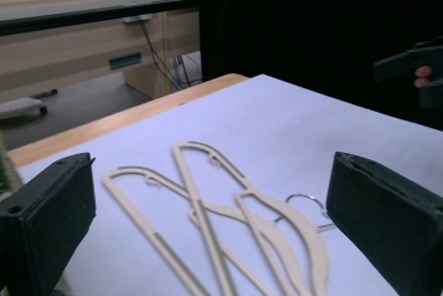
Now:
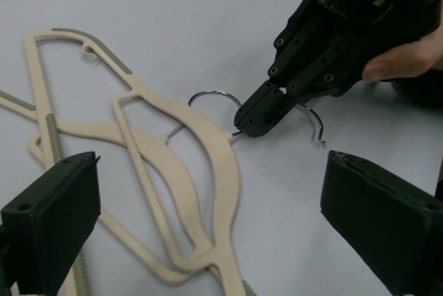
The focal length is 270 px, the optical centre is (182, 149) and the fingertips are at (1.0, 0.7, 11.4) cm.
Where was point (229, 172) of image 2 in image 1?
[319, 251]
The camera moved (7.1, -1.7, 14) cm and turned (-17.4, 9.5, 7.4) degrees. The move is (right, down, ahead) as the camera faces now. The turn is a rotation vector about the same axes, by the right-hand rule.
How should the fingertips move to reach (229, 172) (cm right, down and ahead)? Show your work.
In image 1: (319, 251)
Lens distortion: small
Without the rotation = (319, 251) rotated by (17.4, -9.5, -7.4) degrees = (266, 148)
Parallax in x = 266 - 229 = 37 px
Pixels from centre = 266 - 182 = 84 px
Depth = (focal length · move right - pixels from centre · move ahead) / parallax = (270 · 7.1 - 84 · 14) / 37 = (1917 - 1176) / 37 = 741 / 37 = 20.0 cm
Right of the camera = (x - centre x) · depth / focal length = (229 - 182) · 20.0 / 270 = 3.5 cm
Down from the camera = (y - centre y) · depth / focal length = (172 - 149) · 20.0 / 270 = 1.7 cm
From the fingertips = (right, down, depth) - fingertips = (3.5, 1.7, 20.0) - (1.0, 0.7, 11.4) = (2.5, 1.0, 8.6) cm
If I closed now, would that point be between the fingertips? no
